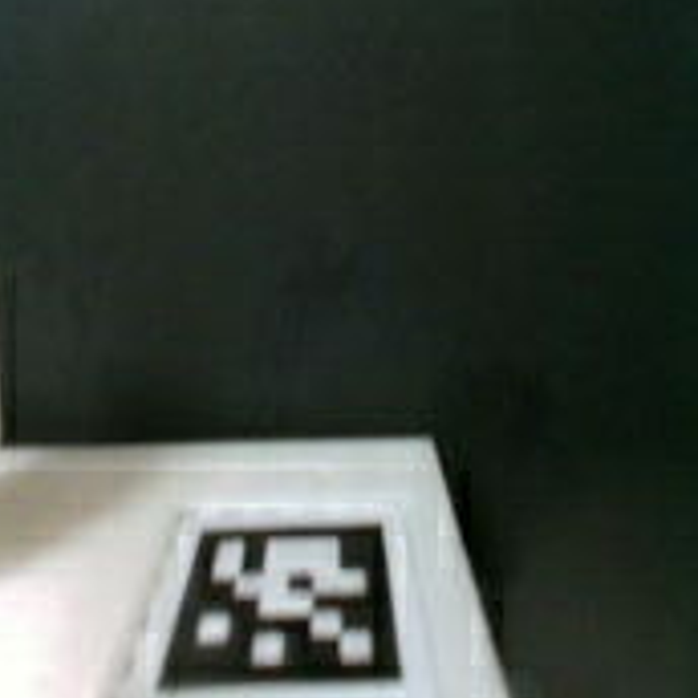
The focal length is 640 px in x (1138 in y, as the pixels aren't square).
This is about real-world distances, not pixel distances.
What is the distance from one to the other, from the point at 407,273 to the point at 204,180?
0.028 metres

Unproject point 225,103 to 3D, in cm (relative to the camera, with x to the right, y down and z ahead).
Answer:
(-1.6, -1.8, 8.5)

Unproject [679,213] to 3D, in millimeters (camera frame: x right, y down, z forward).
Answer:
(43, -10, 84)

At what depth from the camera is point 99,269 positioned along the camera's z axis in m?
0.089

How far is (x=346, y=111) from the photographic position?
3.32 inches

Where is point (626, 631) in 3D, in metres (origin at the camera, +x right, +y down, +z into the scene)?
(0.040, 0.023, 0.092)

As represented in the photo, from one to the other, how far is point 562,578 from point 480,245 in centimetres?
3.0

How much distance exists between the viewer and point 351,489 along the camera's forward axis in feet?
0.261

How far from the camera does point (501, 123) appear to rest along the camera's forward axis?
0.274ft

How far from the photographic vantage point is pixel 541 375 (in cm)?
8.8

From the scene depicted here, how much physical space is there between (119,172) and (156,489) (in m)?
0.025

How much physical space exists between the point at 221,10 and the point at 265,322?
24mm

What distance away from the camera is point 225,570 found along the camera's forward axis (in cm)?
6.7

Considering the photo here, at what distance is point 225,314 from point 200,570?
0.027m

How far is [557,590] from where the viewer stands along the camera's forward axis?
0.092m

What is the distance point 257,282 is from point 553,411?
42mm

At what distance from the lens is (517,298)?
0.283ft

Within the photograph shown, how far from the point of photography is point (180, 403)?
0.091 m
